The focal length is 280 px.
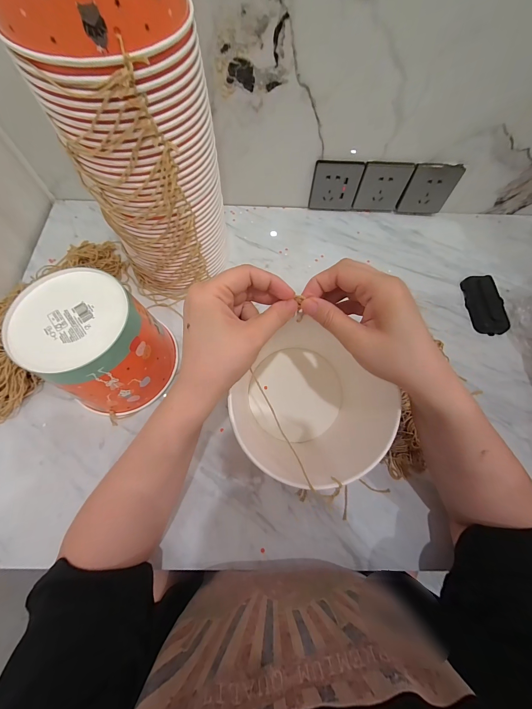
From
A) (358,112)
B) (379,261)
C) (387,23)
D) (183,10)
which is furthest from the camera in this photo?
(379,261)

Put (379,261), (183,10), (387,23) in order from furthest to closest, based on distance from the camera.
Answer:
1. (379,261)
2. (387,23)
3. (183,10)

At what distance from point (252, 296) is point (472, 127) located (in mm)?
475

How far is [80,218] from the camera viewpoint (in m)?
0.533

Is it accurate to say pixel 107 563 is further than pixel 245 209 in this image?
No

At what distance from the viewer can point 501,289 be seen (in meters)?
0.500

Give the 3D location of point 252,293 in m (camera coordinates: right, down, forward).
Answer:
(-0.012, -0.056, 0.251)

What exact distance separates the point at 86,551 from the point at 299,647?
7.71 inches

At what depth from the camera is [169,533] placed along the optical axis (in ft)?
1.124

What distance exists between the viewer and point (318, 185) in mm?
508

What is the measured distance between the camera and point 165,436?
8.82 inches

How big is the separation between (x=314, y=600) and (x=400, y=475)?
0.633 ft

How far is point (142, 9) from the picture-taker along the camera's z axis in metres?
0.201

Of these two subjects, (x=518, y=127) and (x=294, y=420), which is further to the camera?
(x=518, y=127)

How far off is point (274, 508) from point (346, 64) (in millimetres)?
586

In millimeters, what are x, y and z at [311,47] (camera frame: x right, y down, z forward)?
(57, -387, 349)

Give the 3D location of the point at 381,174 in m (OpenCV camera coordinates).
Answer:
(0.205, -0.319, 0.491)

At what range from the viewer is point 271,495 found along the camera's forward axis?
36.3 centimetres

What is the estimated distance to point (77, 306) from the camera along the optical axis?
1.038ft

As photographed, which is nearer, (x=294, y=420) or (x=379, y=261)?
(x=294, y=420)

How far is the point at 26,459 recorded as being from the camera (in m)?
0.372

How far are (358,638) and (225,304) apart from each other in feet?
0.948

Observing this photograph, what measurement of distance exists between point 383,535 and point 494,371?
11.92 inches
